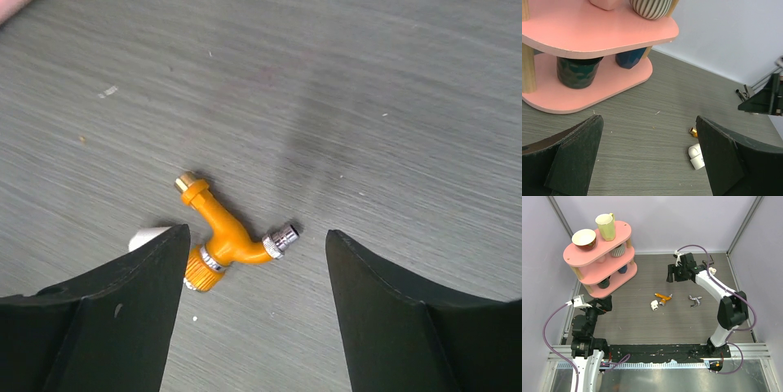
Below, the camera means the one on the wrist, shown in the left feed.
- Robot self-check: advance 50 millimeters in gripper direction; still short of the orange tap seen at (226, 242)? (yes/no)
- yes
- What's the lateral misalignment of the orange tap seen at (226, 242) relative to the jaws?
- It comes to 28 millimeters left.
